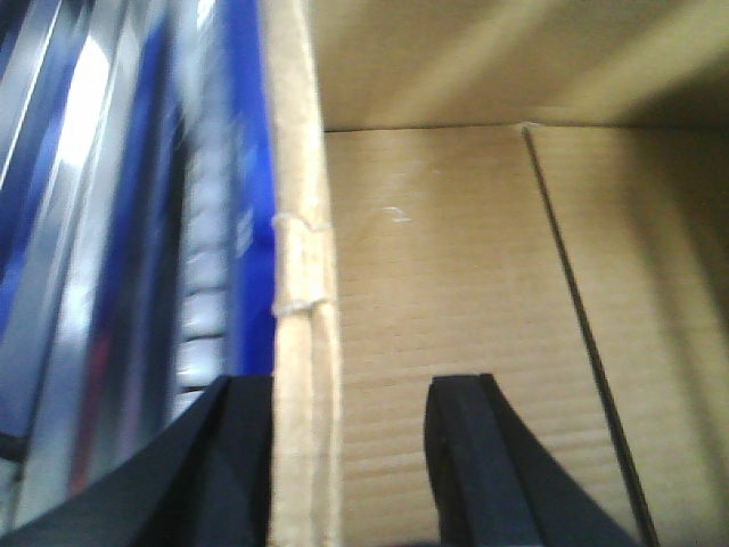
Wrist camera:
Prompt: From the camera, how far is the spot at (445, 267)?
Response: I'd say 31.4 centimeters.

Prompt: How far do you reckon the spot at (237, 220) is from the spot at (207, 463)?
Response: 29.9 centimeters or so.

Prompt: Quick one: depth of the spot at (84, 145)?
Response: 46.1 centimeters.

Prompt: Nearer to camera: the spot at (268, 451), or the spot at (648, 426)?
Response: The spot at (268, 451), it seems.

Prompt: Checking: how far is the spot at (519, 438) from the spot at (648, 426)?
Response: Around 25.0 centimeters.

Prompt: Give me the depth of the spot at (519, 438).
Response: Close to 8.8 centimeters.

